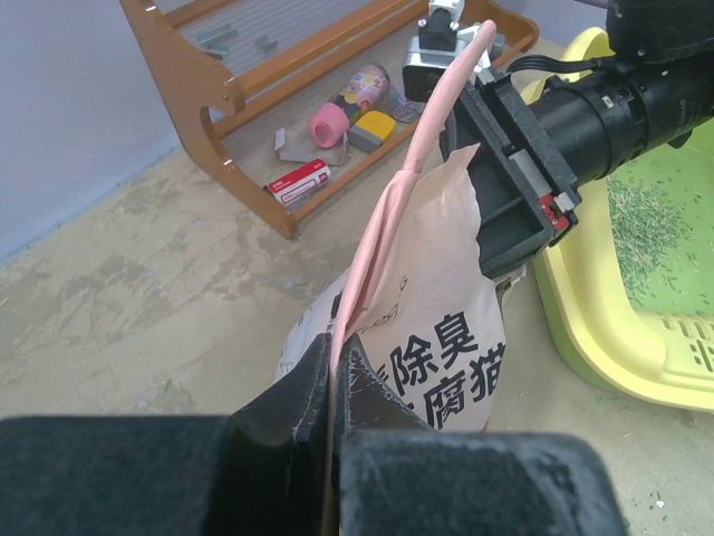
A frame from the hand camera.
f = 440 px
For someone standing in front of the camera and facing it, is the litter box at 638,340 to their right or left?
left
Suppose the image were accidentally flipped left-to-right. On which side of centre would the litter box at 638,340 then be, right or left?
left
